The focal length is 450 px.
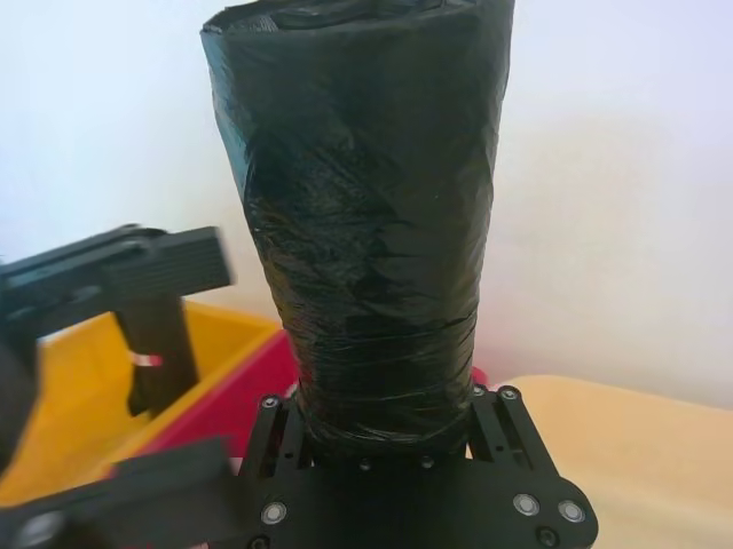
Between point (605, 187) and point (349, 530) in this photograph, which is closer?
point (349, 530)

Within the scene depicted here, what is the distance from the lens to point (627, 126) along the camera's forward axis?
254 millimetres

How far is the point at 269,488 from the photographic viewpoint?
0.351 feet

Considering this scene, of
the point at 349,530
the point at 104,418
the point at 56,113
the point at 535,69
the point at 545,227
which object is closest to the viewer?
the point at 349,530

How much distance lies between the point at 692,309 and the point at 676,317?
0.40 inches

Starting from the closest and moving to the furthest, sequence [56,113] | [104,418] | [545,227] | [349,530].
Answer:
[349,530] < [545,227] < [104,418] < [56,113]

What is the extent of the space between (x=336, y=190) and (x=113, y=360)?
439 mm

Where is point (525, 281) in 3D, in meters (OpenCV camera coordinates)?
(0.111, 0.006, 0.319)

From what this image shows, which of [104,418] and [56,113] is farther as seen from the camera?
[56,113]

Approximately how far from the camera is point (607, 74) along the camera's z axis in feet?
0.813

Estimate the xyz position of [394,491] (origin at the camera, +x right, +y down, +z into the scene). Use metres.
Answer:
(0.006, 0.051, 0.105)

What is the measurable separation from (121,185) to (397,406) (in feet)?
1.540

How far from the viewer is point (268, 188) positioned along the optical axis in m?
0.074

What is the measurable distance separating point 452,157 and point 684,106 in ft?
0.785

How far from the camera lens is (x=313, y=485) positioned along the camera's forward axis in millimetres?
108

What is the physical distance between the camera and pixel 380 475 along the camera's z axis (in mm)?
109

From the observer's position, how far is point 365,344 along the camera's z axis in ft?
0.302

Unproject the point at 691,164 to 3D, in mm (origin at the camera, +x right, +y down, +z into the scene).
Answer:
(179, -61, 247)

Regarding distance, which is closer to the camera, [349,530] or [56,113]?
[349,530]

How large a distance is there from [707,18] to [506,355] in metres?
0.236

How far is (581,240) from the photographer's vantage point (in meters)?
0.290

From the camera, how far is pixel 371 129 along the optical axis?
0.065 m

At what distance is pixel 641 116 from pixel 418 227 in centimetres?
23.8
